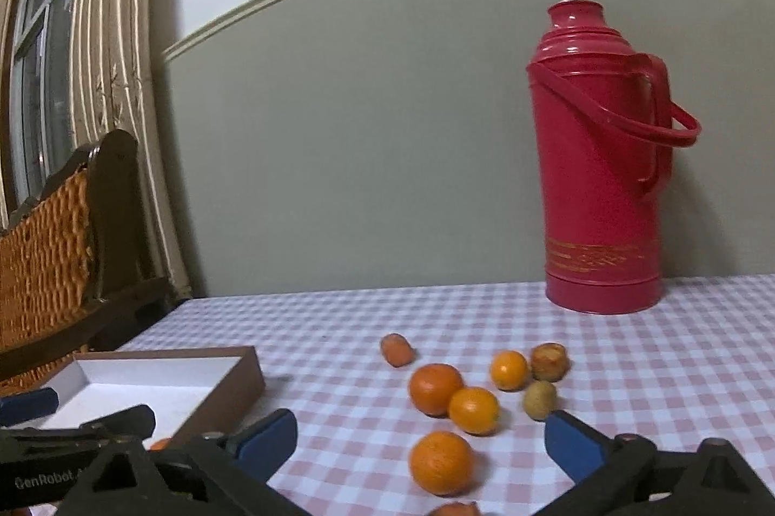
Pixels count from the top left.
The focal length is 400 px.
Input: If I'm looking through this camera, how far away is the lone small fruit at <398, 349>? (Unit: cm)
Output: 37.8 centimeters
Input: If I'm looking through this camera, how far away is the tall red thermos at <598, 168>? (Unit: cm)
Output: 36.5 centimeters
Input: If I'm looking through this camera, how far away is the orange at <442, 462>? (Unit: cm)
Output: 21.4 centimeters
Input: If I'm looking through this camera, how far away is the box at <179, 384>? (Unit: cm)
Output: 38.0 centimeters
